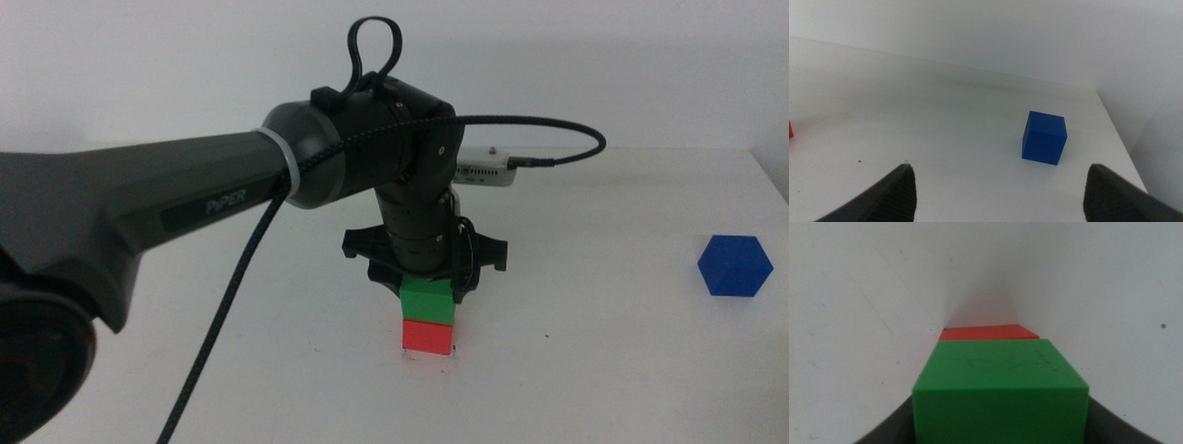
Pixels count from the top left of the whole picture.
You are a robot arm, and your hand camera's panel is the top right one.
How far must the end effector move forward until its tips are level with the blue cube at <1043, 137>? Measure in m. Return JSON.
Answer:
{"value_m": 0.226}
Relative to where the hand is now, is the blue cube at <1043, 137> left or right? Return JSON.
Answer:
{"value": "right"}
